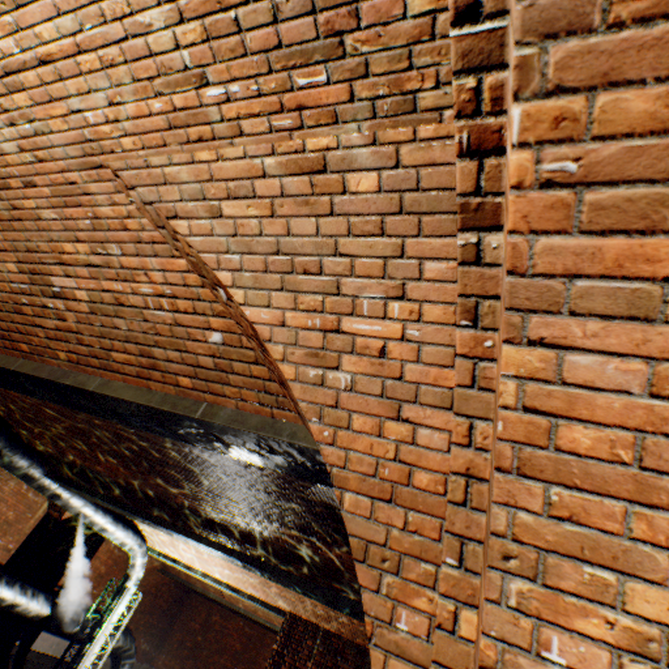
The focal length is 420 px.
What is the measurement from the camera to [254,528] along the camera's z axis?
6.87m

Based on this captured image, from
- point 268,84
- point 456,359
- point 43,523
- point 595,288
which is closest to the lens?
point 595,288

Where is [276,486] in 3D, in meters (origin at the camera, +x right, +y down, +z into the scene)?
(-0.72, 1.85, 5.30)

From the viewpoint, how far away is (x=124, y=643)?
1502 centimetres

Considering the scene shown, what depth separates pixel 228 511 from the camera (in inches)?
273

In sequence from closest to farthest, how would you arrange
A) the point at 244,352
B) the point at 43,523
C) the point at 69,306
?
the point at 244,352 < the point at 69,306 < the point at 43,523

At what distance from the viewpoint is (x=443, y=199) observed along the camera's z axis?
5.22 feet

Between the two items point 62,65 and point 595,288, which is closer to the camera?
point 595,288

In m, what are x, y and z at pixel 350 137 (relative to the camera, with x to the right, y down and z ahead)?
(0.06, -0.78, 1.60)

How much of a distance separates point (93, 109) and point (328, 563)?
6393 millimetres

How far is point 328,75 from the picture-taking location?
147 cm

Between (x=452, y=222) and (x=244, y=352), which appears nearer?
(x=452, y=222)

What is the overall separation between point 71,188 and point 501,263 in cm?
259

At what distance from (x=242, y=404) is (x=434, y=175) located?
2177 millimetres

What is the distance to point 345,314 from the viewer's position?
6.49 feet

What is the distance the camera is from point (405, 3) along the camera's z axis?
1.23 metres

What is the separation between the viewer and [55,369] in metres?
4.08

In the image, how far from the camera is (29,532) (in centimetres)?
1419

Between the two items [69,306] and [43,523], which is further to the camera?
[43,523]

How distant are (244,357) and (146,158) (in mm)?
1331

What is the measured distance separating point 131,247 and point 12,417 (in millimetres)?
8610

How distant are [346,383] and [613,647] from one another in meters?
1.28

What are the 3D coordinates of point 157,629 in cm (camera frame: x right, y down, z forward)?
(-815, 1340, 2018)
